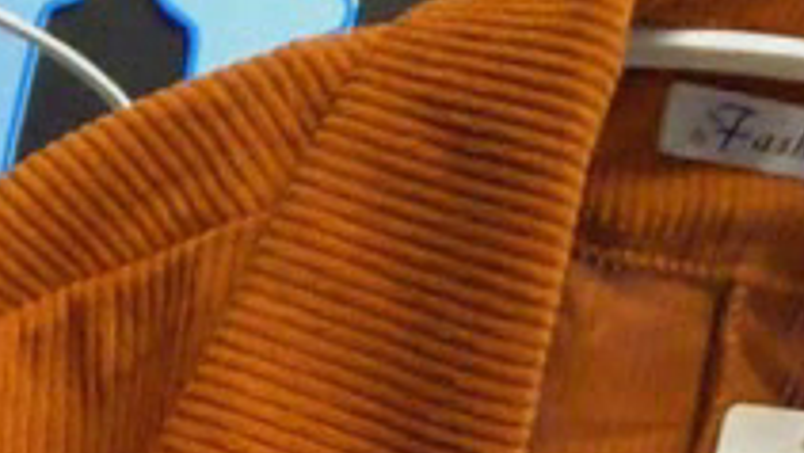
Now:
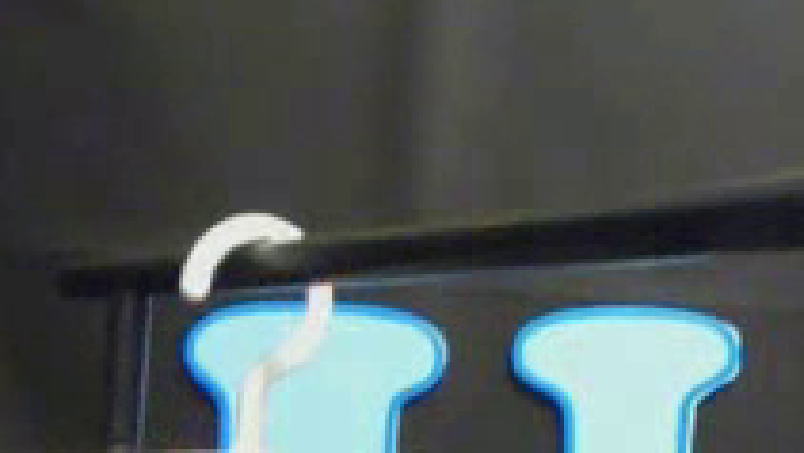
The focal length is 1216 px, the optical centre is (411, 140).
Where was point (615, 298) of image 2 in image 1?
out of view
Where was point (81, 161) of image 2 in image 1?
out of view
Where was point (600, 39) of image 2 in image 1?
out of view
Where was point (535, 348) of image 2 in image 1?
out of view
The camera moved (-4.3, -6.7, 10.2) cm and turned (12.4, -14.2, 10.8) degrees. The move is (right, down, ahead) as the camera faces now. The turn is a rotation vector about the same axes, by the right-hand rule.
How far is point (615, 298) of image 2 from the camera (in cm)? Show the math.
Same point in image 1: out of view, so can't triangulate
Depth by eye: about 68.8 cm
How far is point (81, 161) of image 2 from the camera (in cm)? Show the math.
Same point in image 1: out of view, so can't triangulate
Depth by eye: about 80.4 cm
